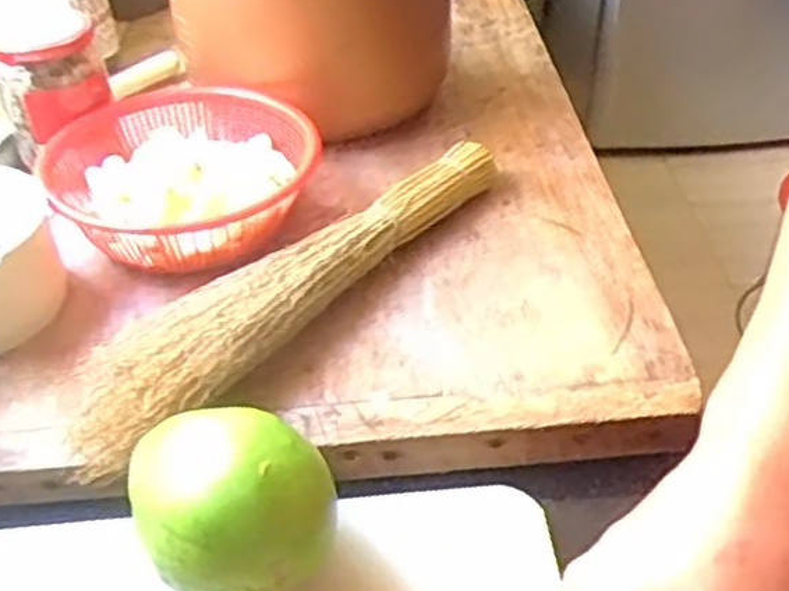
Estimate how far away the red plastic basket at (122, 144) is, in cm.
63.8
